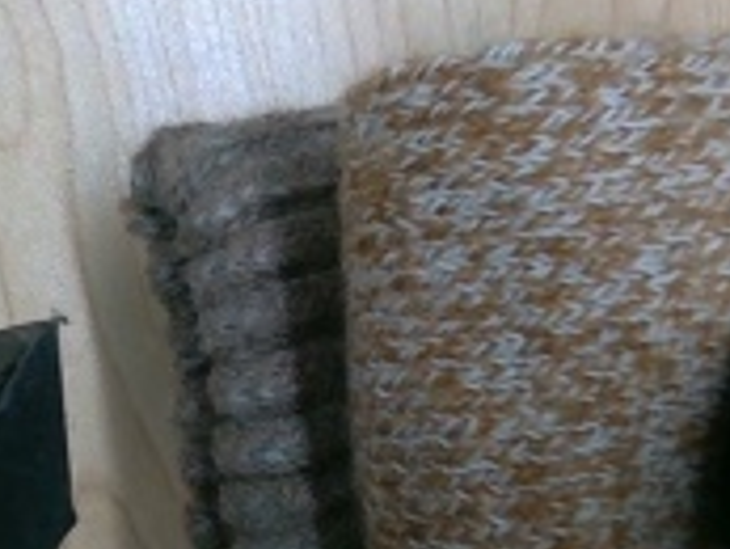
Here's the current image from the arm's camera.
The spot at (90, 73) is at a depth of 5.6 inches.
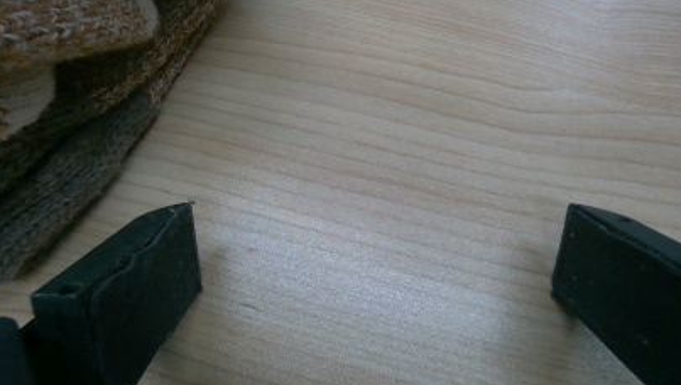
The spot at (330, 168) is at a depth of 4.4 inches.
